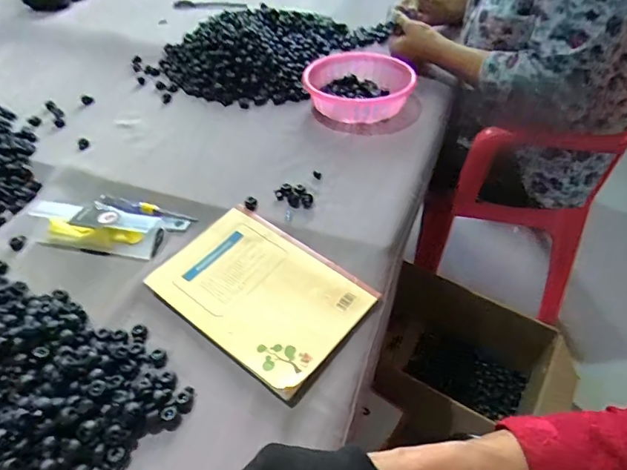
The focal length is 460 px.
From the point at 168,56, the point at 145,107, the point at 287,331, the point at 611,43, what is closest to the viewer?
the point at 287,331

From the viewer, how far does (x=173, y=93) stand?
79.4cm

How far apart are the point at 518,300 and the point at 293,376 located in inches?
43.00

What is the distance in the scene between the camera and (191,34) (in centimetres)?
89.4

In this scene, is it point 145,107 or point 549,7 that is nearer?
point 549,7

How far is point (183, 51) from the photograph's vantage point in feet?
2.821

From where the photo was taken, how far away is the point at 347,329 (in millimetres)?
441

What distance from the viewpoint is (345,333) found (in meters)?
0.437

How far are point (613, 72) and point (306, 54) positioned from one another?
499mm

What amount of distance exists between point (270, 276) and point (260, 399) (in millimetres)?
133

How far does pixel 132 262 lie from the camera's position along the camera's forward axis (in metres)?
0.519

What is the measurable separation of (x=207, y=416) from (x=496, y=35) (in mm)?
735

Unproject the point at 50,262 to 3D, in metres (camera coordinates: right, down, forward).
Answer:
(-0.306, 0.031, 0.530)

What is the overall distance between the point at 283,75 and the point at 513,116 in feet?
1.250

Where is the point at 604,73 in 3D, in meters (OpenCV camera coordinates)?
(0.430, -0.240, 0.676)

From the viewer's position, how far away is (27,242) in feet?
1.803

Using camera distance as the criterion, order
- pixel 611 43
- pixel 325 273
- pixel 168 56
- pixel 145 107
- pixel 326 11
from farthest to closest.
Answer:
pixel 326 11 → pixel 168 56 → pixel 145 107 → pixel 611 43 → pixel 325 273

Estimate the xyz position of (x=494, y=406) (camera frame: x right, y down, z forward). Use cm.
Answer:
(36.3, 34.5, 91.7)

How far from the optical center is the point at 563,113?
712mm

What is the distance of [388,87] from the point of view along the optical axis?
771 millimetres

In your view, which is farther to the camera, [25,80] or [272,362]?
[25,80]

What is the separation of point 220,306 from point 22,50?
775 millimetres

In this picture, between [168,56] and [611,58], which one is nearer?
[611,58]
